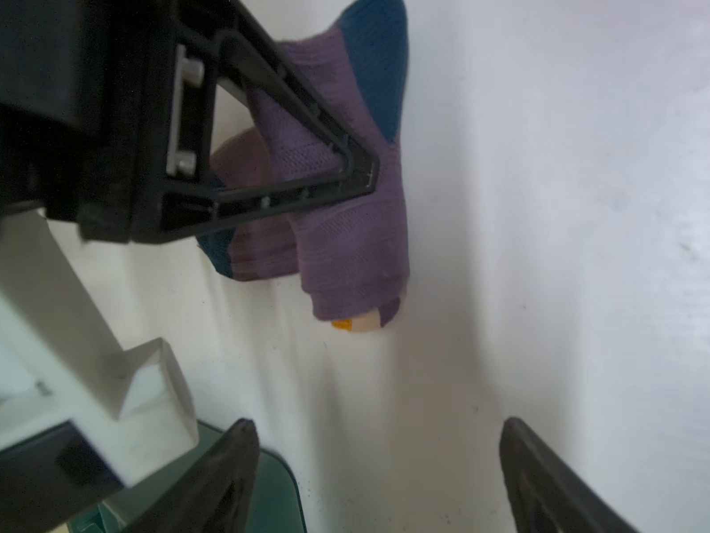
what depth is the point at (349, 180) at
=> approximately 4.7 inches
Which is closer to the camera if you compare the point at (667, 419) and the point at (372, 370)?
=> the point at (667, 419)
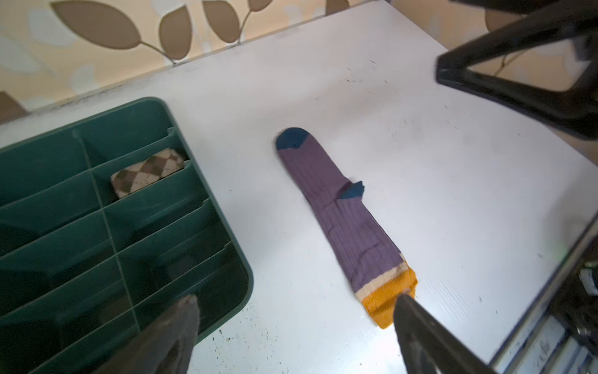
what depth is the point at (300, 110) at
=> approximately 17.1 inches
